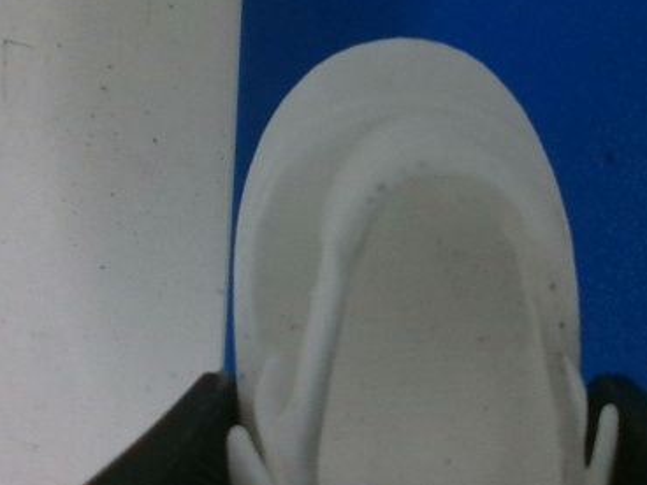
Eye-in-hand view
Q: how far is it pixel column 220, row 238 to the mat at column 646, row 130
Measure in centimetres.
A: 9 centimetres
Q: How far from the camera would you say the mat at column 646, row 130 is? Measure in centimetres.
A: 15 centimetres
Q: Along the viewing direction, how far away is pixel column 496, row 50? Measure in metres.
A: 0.15 metres
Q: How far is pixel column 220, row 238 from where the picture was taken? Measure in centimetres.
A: 18 centimetres
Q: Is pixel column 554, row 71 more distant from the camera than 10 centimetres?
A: yes
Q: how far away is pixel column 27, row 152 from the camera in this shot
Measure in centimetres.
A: 19 centimetres
